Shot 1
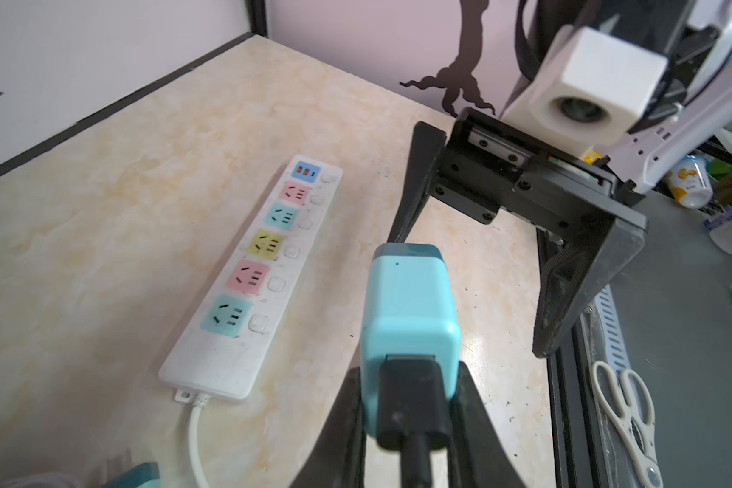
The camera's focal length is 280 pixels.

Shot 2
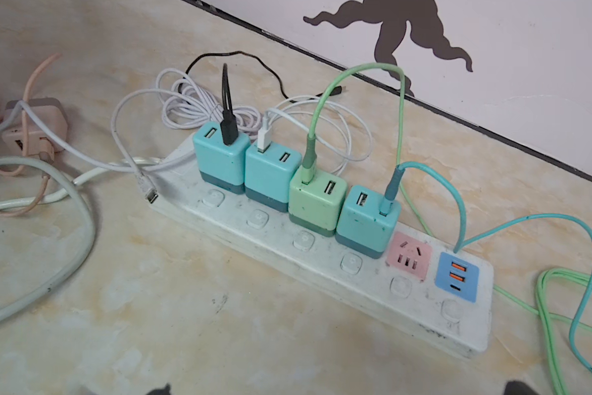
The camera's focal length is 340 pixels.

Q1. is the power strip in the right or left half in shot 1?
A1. Left

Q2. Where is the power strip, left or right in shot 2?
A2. Right

